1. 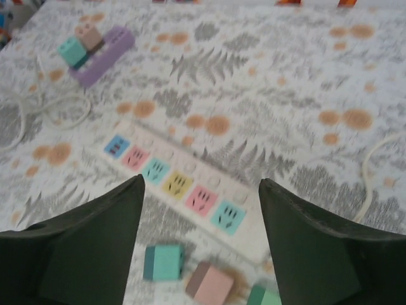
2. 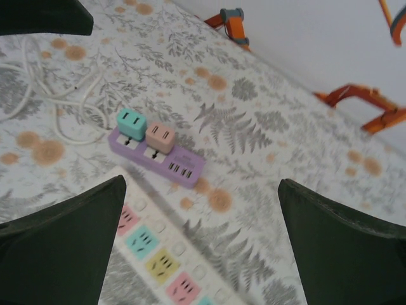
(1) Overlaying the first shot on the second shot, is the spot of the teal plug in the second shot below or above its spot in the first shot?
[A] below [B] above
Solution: [B] above
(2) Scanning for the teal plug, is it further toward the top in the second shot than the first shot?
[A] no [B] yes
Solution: [B] yes
